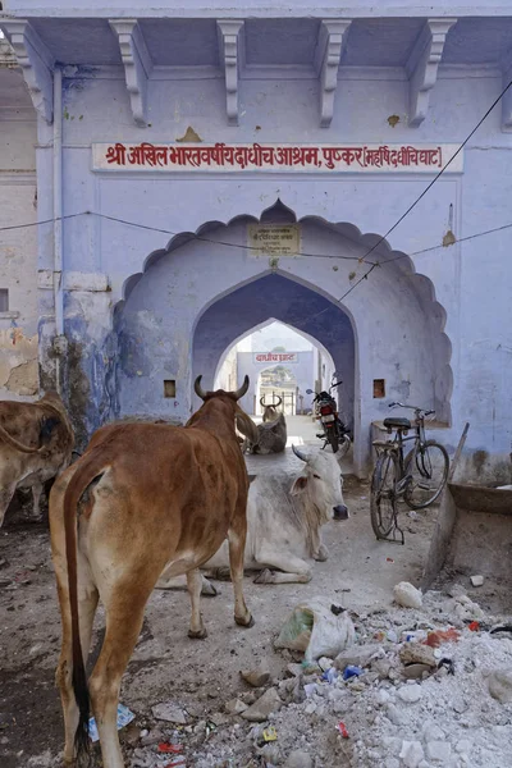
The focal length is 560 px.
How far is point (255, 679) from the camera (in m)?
3.109
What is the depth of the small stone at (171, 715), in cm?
283.0
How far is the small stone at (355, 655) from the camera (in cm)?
304.1
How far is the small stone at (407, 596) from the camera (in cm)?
394.7
